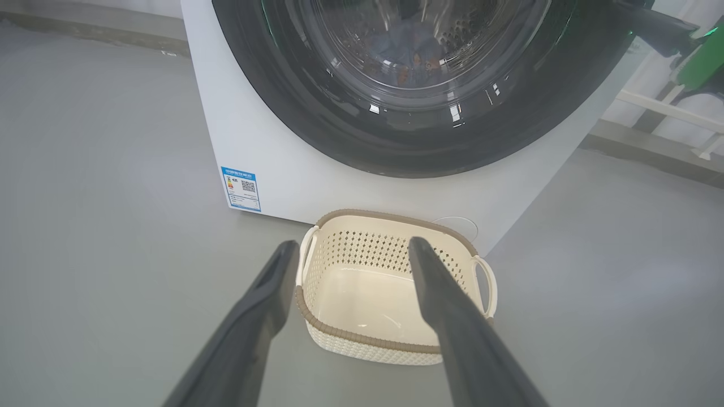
Question: Is it the case that the spot at pixel column 141, row 66 lies farther from the camera than the spot at pixel column 220, row 51?
Answer: Yes

Question: I'd like the distance from the camera to the spot at pixel column 260, row 128.
Answer: About 434 mm

Question: What distance separates the washing machine seen at column 271, row 147 from the spot at pixel column 220, row 51?
Answer: About 154 mm

Question: When you look at this photo, can you tell me which of the two, the washing machine seen at column 271, row 147 or the spot at pixel column 153, row 129, is positioned farther away from the camera that took it?
Answer: The spot at pixel column 153, row 129

Question: Checking: how far is the spot at pixel column 343, row 48 from my camera right now?
Answer: About 368 mm

